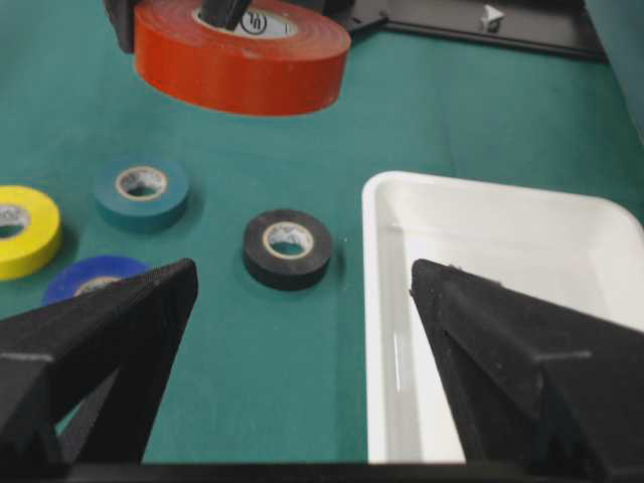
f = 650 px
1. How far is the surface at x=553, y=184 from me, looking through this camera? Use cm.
59.7 cm
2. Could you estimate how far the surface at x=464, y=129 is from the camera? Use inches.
25.0 in
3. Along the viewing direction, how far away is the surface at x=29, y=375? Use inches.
3.3 in
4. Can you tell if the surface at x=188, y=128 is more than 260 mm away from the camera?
Yes
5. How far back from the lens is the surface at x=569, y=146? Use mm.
644 mm
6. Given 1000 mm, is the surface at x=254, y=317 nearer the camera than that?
Yes
